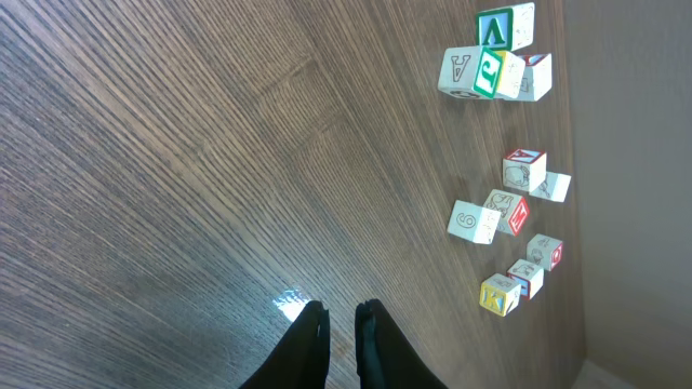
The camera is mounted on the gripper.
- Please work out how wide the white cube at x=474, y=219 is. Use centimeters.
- It measures about 3.7 centimeters.
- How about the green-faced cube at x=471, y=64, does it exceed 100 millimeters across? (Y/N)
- N
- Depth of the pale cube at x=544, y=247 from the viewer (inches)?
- Its depth is about 16.6 inches.
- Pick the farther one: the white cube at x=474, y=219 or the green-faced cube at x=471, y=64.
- The white cube is deeper.
